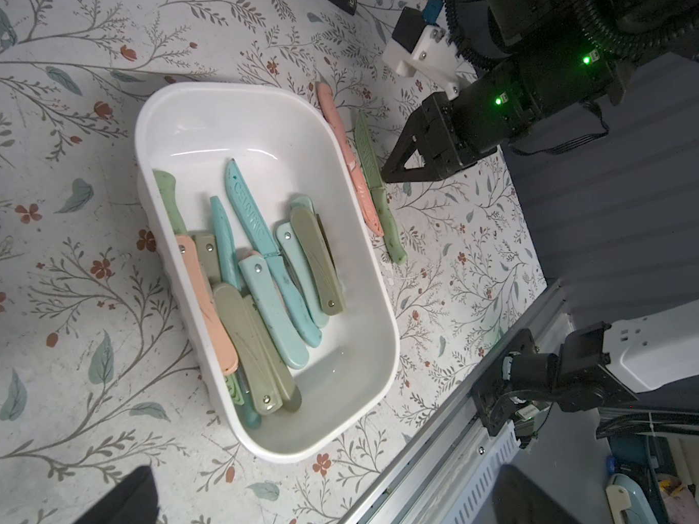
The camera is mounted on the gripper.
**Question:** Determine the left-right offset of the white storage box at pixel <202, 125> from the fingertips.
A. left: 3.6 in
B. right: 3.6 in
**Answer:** A

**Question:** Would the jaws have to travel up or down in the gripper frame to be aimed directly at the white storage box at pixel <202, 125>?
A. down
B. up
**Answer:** B

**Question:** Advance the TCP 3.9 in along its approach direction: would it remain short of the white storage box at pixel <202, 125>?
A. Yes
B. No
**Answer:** A

